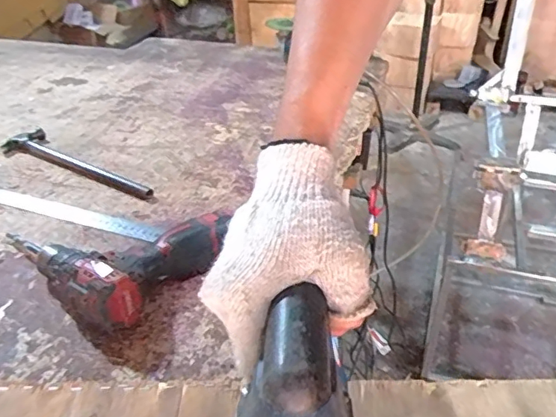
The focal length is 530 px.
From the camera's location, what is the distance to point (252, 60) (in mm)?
1193

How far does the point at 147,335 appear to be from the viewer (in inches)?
20.84

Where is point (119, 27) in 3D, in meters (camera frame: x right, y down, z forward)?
(-0.702, -0.806, 2.382)

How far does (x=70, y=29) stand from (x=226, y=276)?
2.203 m

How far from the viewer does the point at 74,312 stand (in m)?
0.541

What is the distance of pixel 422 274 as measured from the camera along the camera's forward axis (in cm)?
165.0

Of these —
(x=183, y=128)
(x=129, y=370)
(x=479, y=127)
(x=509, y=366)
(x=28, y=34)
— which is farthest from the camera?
(x=479, y=127)

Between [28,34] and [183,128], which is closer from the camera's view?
[183,128]

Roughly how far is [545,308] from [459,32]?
1.461 m

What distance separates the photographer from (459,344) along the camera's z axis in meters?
1.429

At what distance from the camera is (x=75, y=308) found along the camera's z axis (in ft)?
1.757

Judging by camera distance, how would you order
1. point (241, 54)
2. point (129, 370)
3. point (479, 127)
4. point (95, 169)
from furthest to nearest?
1. point (479, 127)
2. point (241, 54)
3. point (95, 169)
4. point (129, 370)

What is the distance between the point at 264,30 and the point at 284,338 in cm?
249.0

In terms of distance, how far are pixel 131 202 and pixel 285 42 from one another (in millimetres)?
575

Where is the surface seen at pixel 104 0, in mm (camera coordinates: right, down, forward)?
(-759, -914, 2356)

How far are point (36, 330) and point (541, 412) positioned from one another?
1.566 feet

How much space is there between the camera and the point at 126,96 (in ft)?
3.369

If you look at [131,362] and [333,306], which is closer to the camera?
[333,306]

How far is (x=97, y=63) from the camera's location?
1167 mm

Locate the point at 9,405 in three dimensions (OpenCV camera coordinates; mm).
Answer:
(-226, 166, 455)

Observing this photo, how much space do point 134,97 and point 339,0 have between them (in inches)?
29.03

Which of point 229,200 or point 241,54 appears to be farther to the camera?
point 241,54

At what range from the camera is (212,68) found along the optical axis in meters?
1.132
